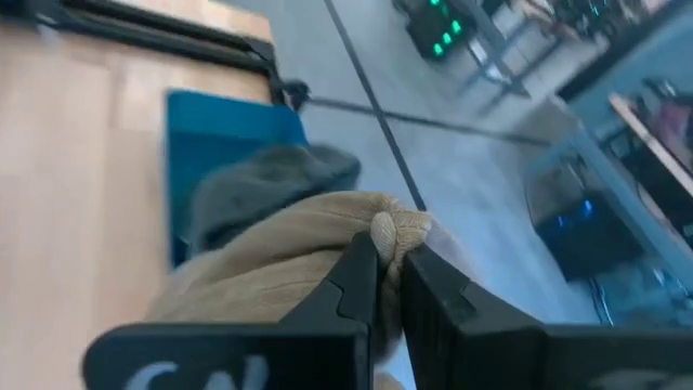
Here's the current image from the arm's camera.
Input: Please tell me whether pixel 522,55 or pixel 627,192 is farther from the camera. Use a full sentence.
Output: Of pixel 522,55 and pixel 627,192, the one sitting further away is pixel 522,55.
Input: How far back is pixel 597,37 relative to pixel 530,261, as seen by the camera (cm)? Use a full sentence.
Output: Subtracting the depth of pixel 530,261 from that of pixel 597,37 gives 80 cm.
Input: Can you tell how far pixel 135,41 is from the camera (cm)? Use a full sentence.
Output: The camera is separated from pixel 135,41 by 52 cm.
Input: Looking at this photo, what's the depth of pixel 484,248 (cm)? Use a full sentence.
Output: Pixel 484,248 is at a depth of 219 cm.
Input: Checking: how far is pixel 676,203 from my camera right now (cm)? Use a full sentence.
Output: The distance between the lens and pixel 676,203 is 209 cm.
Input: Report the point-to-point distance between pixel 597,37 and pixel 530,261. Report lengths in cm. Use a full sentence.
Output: Measured in 3D, the distance from pixel 597,37 to pixel 530,261 is 230 cm.
